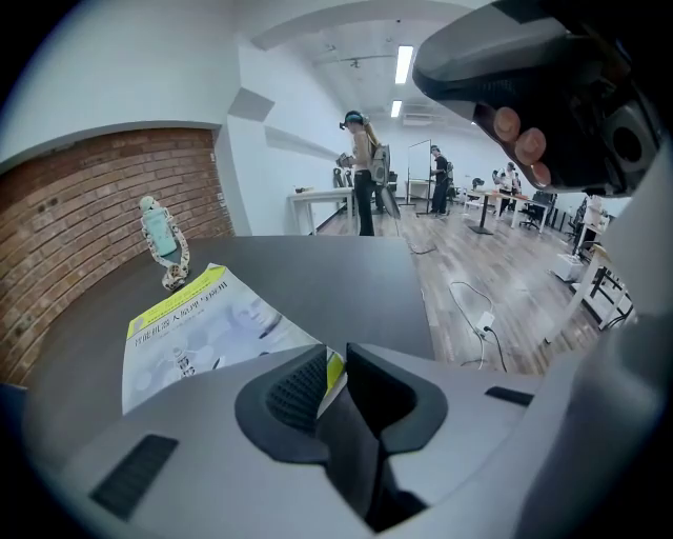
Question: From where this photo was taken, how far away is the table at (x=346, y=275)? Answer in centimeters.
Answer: 24.0 cm.

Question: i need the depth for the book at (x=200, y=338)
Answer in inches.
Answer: 5.4 in.

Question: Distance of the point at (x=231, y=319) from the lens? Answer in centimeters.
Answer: 16.4 cm.

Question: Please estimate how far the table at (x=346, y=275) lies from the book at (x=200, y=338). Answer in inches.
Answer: 8.1 in.

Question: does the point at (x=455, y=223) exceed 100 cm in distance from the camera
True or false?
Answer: True.

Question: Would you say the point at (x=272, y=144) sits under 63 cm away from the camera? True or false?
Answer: False.

